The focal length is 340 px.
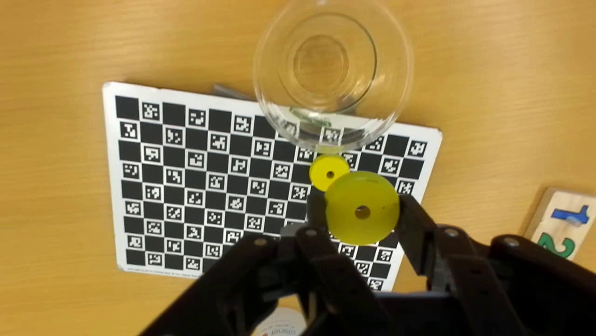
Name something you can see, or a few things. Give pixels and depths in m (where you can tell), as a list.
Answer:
- clear cup (333, 70)
- round yellow block (368, 224): 0.163 m

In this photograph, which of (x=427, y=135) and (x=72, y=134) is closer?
(x=427, y=135)

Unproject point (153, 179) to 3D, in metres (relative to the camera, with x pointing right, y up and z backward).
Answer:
(-0.138, -0.009, -0.324)

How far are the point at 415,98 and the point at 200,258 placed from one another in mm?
268

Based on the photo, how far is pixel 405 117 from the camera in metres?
0.32

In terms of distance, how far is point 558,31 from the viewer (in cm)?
29.4

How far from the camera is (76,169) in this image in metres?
0.34

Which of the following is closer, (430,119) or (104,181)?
(430,119)

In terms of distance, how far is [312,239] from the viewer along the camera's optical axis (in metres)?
0.12

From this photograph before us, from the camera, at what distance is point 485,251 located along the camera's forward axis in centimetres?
12.3

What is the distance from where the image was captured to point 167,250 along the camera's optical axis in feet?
1.17

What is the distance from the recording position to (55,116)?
0.32 meters

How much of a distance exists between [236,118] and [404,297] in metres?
0.24

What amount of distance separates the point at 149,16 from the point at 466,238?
0.966 ft

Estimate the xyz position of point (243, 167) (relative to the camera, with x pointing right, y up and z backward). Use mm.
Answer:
(-52, 2, -319)

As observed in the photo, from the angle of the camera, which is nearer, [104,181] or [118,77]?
[118,77]

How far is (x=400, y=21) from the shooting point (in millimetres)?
292

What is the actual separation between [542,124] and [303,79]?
22.9 centimetres
